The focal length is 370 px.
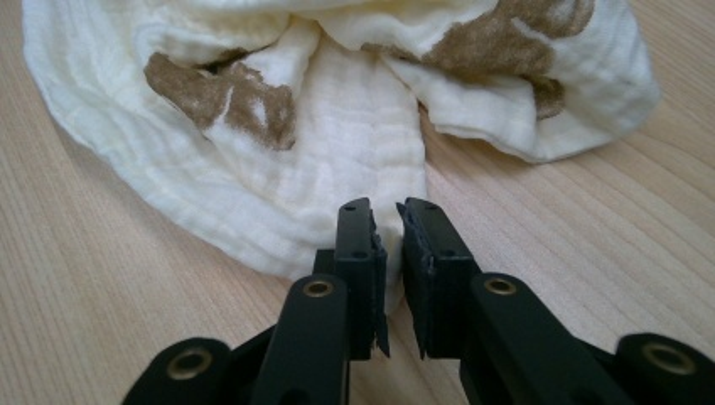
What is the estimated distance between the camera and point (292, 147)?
4.50 inches

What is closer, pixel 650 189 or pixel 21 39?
pixel 650 189

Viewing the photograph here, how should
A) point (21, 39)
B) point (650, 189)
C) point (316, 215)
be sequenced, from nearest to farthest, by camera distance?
point (316, 215) → point (650, 189) → point (21, 39)

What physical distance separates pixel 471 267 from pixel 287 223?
1.95 inches

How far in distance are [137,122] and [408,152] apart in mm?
89

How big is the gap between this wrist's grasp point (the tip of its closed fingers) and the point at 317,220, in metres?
0.023

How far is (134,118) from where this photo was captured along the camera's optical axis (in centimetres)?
12.0

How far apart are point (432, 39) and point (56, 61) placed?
139 mm

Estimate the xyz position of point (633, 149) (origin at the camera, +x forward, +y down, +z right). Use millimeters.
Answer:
(129, -19, 99)

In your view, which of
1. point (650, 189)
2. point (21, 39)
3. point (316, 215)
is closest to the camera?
point (316, 215)

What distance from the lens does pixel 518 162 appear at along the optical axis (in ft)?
0.421

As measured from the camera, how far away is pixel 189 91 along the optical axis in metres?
0.109

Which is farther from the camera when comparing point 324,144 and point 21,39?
point 21,39

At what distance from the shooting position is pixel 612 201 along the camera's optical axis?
0.122m

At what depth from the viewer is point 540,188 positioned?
124 mm

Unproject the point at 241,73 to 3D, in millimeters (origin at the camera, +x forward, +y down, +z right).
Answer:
(114, -41, -36)

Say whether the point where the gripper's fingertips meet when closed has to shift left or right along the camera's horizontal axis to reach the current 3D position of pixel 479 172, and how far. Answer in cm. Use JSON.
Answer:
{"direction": "right", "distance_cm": 3.4}

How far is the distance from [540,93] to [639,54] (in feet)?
0.102

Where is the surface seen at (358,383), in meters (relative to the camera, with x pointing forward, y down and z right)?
(0.102, 0.051, 0.001)

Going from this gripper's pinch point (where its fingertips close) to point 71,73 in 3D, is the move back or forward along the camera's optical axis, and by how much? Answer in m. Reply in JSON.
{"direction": "forward", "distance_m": 0.024}

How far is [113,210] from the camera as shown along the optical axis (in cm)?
12.7

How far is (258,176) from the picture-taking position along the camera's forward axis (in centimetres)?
10.6

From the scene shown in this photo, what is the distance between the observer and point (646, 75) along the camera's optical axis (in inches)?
4.15

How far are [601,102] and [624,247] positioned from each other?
0.157 ft

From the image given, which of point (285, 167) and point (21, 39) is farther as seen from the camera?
point (21, 39)

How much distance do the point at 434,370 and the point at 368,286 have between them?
0.047 meters

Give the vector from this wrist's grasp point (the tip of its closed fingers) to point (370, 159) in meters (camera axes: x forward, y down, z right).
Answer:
(0.002, -0.022, -0.005)
